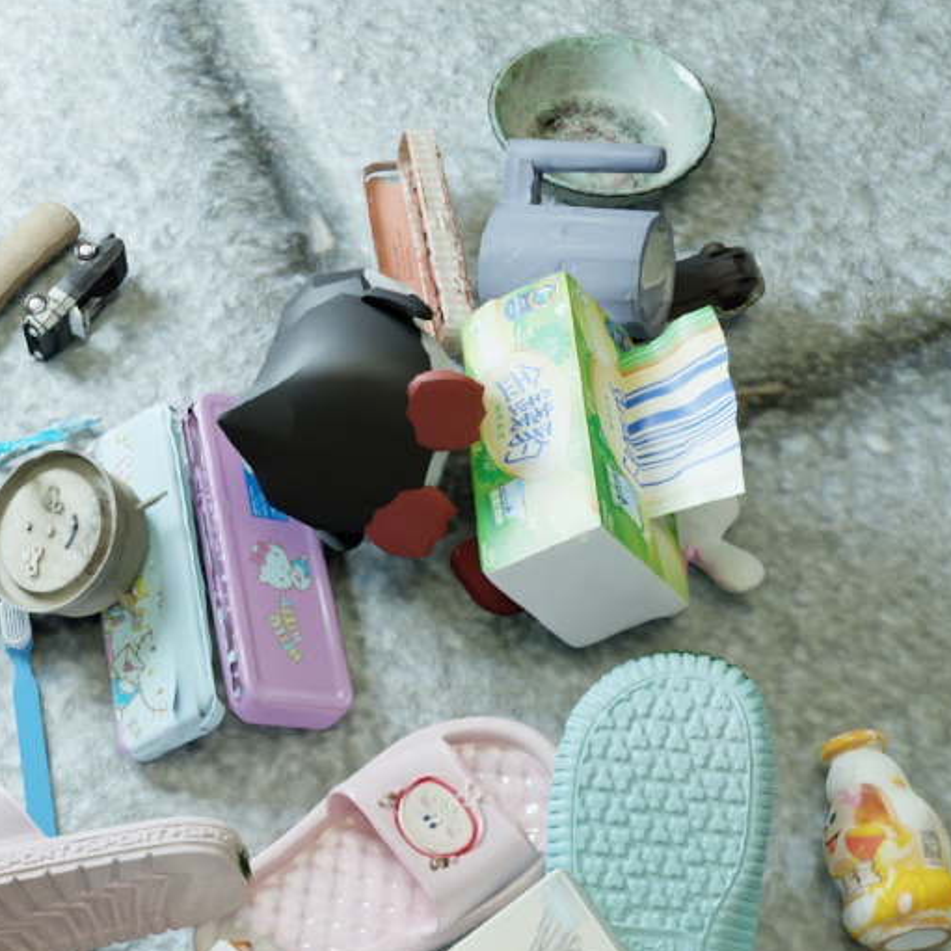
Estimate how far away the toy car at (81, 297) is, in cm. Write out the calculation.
Edges: (124, 242), (27, 349)
True span ≈ 9.3 cm
Apparent span = √((124 - 27)² + (349 - 242)²) = 144 px
Focal length ≈ 1710 px
Distance from the camera = focal length × true span / apparent span = 1710 × 9.3 / 144 = 110.4 cm
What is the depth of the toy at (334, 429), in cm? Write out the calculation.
Edges: (429, 305), (301, 523)
True span ≈ 14.8 cm
Apparent span = √((429 - 301)² + (523 - 305)²) = 253 px
Distance from the camera = focal length × true span / apparent span = 1710 × 14.8 / 253 = 100.0 cm
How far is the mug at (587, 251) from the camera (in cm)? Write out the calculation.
Edges: (635, 143), (635, 340)
True span ≈ 12.4 cm
Apparent span = 340 - 143 = 197 px
Distance from the camera = focal length × true span / apparent span = 1710 × 12.4 / 197 = 107.6 cm
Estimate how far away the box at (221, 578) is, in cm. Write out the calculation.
Edges: (204, 394), (267, 725)
True span ≈ 19.4 cm
Apparent span = √((267 - 204)² + (725 - 394)²) = 337 px
Distance from the camera = focal length × true span / apparent span = 1710 × 19.4 / 337 = 98.4 cm
